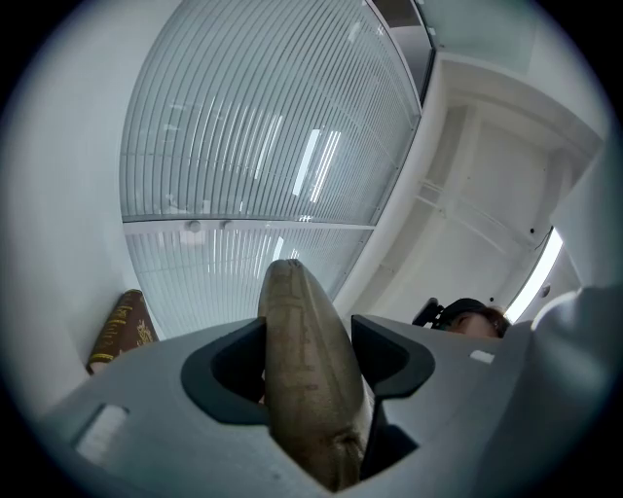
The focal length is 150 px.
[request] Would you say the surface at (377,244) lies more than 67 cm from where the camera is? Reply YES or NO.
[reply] YES
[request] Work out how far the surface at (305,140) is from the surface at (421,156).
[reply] Somewhere around 153.1 cm.
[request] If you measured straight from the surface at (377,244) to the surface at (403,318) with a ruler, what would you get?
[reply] About 151.7 cm apart.
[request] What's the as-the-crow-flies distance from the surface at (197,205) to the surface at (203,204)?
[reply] Around 1.9 cm.
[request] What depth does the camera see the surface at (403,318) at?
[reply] 204.3 cm from the camera.
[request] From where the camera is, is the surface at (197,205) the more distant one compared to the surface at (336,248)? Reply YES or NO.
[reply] NO
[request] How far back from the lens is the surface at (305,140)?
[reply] Somewhere near 44.6 cm.
